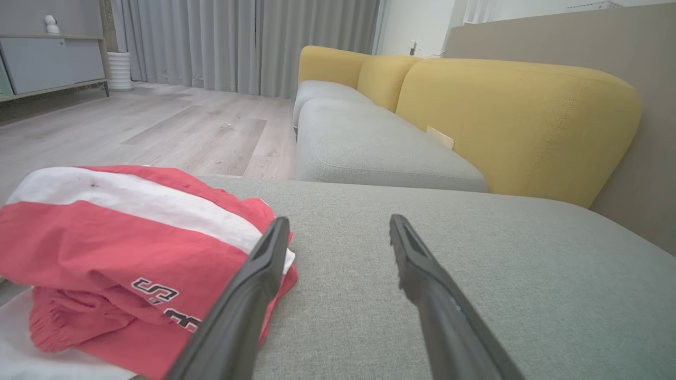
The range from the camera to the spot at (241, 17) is three thousand sixty millimetres.
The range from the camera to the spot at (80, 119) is one thousand six hundred eighty-six millimetres.
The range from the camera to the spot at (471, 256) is three hundred twenty-six millimetres.
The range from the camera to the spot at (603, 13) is seven hundred eighty-three millimetres.
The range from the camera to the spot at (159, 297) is one hundred sixty-five millimetres.
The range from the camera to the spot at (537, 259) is three hundred forty-one millimetres.
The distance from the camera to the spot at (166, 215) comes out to one hundred ninety-eight millimetres.
